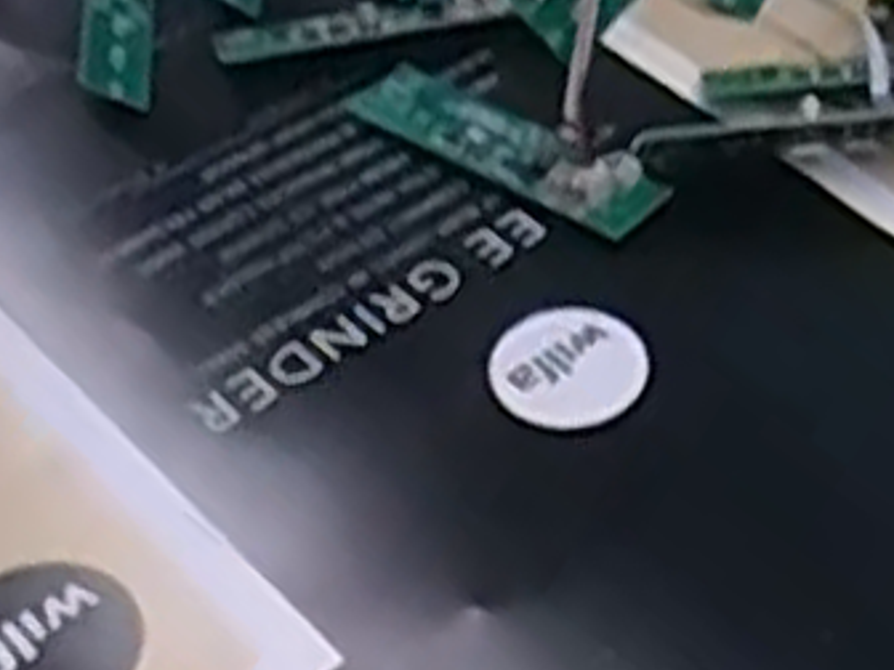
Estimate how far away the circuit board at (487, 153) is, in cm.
43.5
